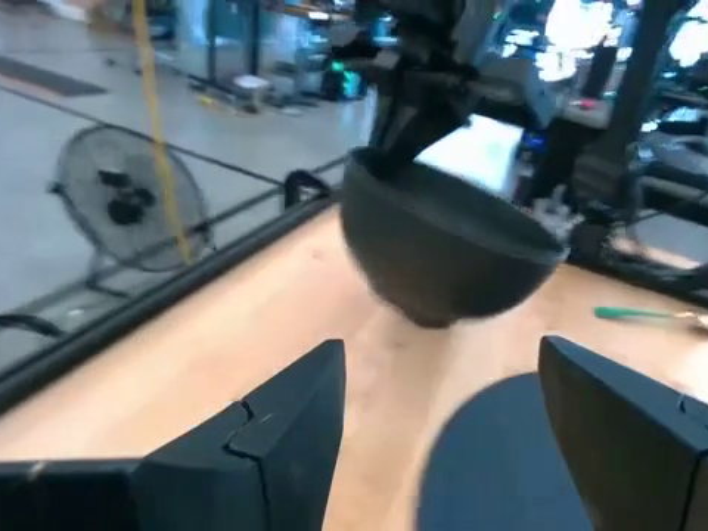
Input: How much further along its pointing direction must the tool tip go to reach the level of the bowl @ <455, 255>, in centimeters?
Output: about 13.8 cm
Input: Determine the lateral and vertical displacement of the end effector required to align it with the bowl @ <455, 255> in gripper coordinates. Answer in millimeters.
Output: right 20 mm, down 22 mm
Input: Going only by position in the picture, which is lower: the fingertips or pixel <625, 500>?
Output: pixel <625, 500>
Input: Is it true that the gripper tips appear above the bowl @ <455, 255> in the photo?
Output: no
